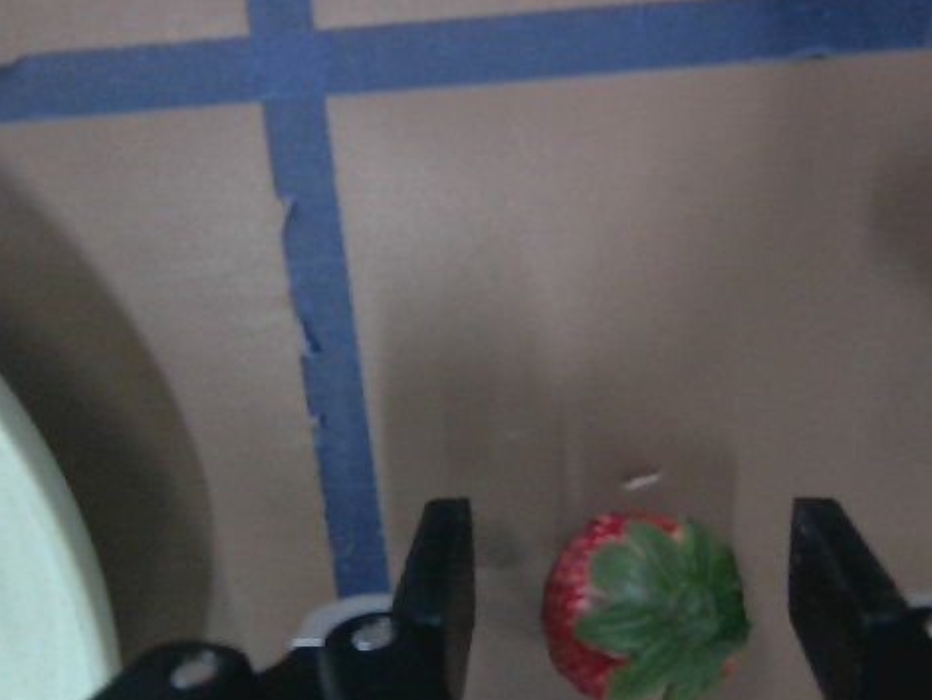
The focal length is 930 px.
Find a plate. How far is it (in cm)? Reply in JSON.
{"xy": [16, 631], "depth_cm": 15.5}
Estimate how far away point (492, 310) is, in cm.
15.0
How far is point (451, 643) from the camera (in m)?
0.133
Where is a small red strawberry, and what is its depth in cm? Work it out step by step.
Position in the image: (645, 629)
Opposite edges: (544, 590), (745, 634)
Size in pixels = √((745 − 544)² + (634 − 590)²) = 206 px
Actual size ≈ 3.1 cm
Distance = focal length × actual size ÷ size in pixels = 930 × 3.1 ÷ 206 = 14.0 cm
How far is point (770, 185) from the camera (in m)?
0.144
